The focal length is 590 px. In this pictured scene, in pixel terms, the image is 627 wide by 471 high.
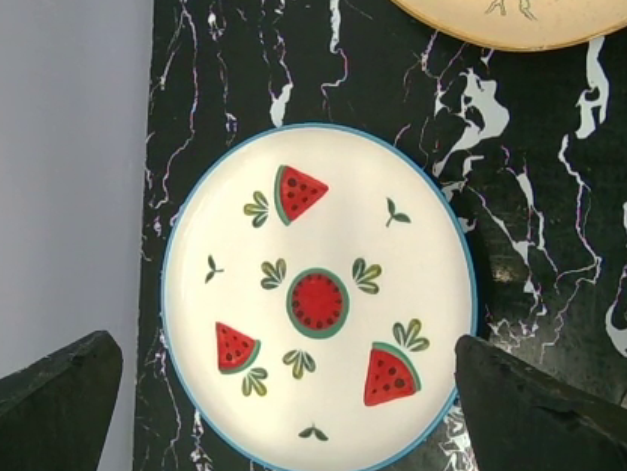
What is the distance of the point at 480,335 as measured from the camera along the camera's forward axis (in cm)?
31.4

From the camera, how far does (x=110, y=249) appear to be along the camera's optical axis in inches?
16.82

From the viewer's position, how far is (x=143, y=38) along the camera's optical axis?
16.89 inches

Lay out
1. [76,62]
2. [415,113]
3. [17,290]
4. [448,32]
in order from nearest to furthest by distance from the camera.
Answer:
[448,32]
[415,113]
[17,290]
[76,62]

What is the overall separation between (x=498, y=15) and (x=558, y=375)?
0.182 m

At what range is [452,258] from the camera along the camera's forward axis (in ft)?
1.010

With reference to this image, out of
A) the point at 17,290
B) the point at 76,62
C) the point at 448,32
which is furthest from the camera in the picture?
the point at 76,62

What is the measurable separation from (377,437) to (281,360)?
0.075 meters

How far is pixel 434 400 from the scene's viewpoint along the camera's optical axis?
0.309 meters

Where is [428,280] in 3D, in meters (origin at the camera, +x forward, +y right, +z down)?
(0.318, 0.062, 0.024)

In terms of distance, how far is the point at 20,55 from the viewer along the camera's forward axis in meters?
0.361

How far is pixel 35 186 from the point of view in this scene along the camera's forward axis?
0.376m

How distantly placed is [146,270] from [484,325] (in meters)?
0.240

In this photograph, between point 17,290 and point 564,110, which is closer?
point 564,110

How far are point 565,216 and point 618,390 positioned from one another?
3.46 inches

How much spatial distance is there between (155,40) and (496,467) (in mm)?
389

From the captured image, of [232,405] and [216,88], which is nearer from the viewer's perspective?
[232,405]

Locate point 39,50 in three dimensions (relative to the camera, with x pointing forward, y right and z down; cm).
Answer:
(37.3, -17.4, -11.7)

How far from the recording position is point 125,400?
1.411 ft

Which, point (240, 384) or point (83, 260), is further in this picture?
point (83, 260)

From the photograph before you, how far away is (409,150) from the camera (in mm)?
336

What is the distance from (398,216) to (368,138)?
0.046 m

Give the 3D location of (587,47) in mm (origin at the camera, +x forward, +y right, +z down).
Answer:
(296, 134, -92)
